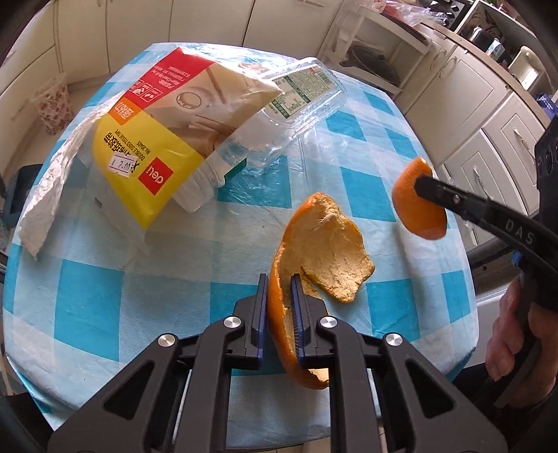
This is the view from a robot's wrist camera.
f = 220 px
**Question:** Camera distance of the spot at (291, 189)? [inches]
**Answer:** Approximately 6.6 inches.

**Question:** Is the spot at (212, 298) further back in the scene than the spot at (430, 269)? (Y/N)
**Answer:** N.

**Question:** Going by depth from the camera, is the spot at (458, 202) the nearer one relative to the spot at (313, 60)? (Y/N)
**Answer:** Y.

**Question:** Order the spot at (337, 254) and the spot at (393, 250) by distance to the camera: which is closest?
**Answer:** The spot at (337, 254).

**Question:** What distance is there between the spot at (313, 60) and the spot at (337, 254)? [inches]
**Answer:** Approximately 6.3 inches.

